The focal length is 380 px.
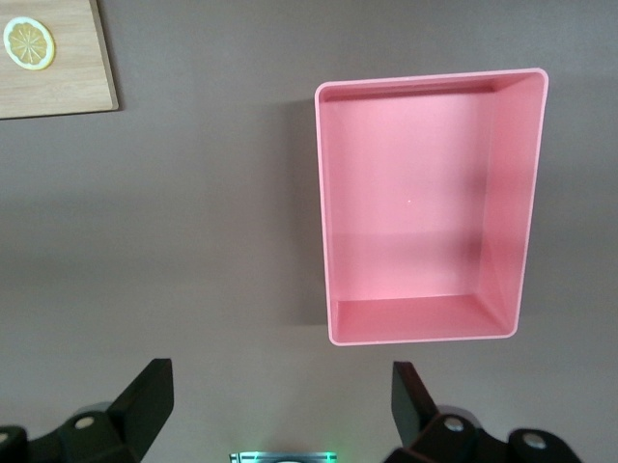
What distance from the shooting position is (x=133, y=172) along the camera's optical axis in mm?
522

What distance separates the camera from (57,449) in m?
0.10

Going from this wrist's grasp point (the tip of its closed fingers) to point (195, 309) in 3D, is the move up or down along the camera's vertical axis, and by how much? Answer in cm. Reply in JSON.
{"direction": "down", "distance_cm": 6.0}

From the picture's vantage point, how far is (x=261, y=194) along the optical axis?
527mm

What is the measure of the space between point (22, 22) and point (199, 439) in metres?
0.69

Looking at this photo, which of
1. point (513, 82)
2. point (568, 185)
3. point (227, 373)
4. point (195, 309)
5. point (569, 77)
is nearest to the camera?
point (513, 82)

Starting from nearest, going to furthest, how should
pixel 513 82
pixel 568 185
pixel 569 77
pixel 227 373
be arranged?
pixel 513 82 → pixel 569 77 → pixel 568 185 → pixel 227 373

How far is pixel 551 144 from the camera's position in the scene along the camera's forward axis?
49.4 cm

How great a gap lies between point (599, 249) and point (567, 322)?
12.4 cm

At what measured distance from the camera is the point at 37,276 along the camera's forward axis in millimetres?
577

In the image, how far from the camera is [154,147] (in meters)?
0.51

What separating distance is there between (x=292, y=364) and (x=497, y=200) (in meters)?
0.40

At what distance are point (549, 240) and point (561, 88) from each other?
208 millimetres

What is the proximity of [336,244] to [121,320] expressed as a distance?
1.208 feet

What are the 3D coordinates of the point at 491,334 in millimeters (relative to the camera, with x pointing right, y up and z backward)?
(230, -130, -476)

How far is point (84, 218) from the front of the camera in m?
0.55

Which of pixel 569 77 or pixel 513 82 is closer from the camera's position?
pixel 513 82

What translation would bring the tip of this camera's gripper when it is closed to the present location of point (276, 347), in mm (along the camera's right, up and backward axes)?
(-46, -127, -443)

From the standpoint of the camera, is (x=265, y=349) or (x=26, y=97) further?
(x=265, y=349)

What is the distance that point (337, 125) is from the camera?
49.5 cm

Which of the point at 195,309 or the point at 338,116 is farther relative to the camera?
the point at 195,309

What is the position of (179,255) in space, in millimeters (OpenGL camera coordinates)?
(-198, -33, -559)

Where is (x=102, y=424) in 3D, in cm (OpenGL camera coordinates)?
(-5.9, -5.4, -10.5)

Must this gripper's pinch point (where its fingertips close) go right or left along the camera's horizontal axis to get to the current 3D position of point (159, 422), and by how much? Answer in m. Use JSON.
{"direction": "left", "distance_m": 0.044}

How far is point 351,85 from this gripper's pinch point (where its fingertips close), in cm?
33.0

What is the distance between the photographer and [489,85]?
46.6 centimetres

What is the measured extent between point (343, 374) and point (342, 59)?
1.574 ft
